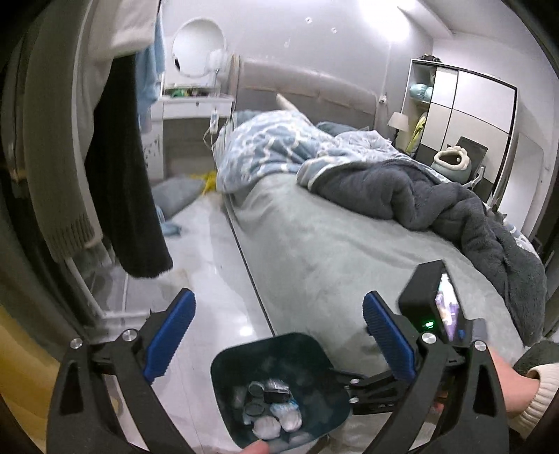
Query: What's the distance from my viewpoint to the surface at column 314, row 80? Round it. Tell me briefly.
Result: Estimated at 151 centimetres.
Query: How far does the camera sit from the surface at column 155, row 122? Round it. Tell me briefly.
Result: The camera is 113 centimetres from the surface at column 155, row 122.
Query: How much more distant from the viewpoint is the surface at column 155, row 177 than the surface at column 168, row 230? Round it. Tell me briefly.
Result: Around 33 centimetres, I think.
